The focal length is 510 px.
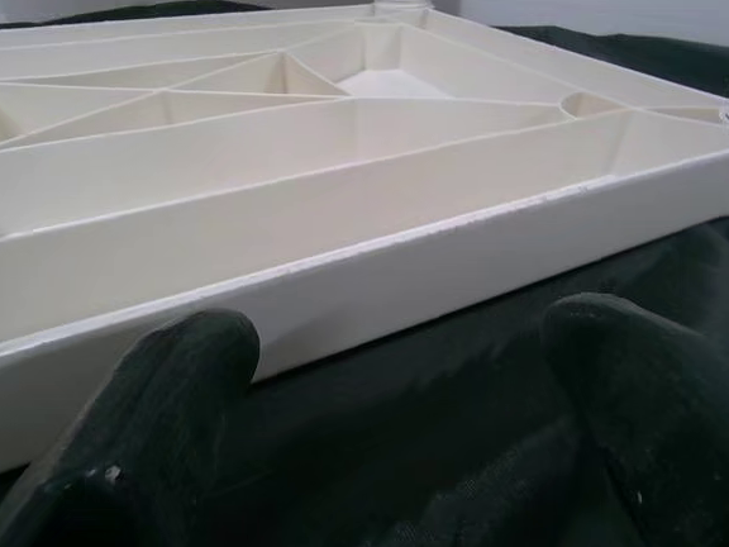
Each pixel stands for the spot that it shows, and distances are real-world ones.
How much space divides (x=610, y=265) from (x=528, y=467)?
3.47 inches

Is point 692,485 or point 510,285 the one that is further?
point 510,285

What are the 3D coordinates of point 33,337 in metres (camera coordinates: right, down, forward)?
(-0.058, 0.011, 0.090)

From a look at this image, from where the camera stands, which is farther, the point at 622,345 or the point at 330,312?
the point at 330,312

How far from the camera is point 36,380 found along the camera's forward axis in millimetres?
92

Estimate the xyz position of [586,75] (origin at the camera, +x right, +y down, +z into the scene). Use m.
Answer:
(0.111, -0.099, 0.256)

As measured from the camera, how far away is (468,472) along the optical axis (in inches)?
4.46

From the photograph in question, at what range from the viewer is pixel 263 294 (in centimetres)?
10.7

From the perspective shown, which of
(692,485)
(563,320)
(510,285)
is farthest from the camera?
(510,285)

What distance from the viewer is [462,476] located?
0.11 m

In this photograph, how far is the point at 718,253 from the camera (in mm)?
184

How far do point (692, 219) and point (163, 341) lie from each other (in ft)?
0.60

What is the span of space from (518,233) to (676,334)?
0.06 m

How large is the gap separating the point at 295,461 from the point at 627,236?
4.82 inches

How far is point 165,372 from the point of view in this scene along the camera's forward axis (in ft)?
0.22

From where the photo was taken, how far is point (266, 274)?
106 millimetres

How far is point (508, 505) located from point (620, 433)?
0.04 m

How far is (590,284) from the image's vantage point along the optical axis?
16.6 centimetres

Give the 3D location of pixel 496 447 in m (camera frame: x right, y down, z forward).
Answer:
(0.031, 0.040, 0.119)

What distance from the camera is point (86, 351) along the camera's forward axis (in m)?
0.09

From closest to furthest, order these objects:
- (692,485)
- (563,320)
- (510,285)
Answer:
(692,485)
(563,320)
(510,285)

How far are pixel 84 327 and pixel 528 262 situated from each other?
0.363 ft

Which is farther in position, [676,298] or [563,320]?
[676,298]
